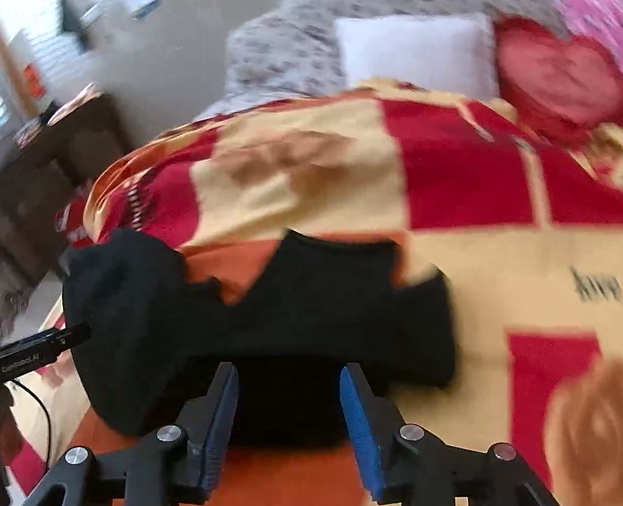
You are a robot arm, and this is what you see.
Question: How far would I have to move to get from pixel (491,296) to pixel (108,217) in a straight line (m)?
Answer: roughly 0.554m

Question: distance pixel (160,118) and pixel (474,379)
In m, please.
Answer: roughly 1.800m

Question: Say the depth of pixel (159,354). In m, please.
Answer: roughly 0.221m

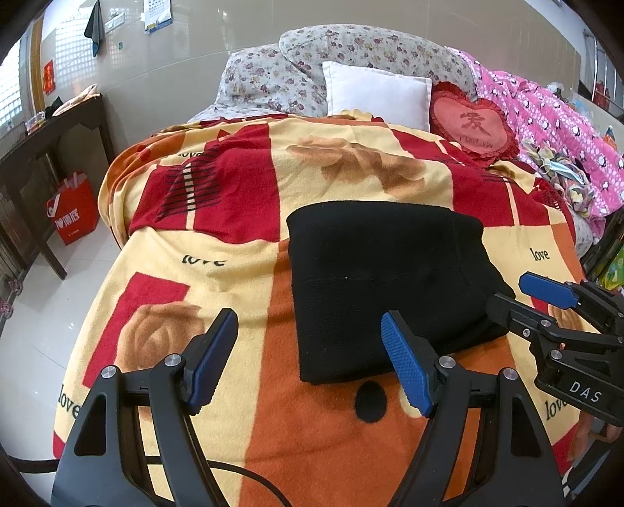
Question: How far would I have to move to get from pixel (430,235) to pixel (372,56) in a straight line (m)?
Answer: roughly 0.878m

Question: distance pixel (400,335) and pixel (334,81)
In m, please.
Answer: roughly 0.856m

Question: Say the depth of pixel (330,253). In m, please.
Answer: roughly 0.189m

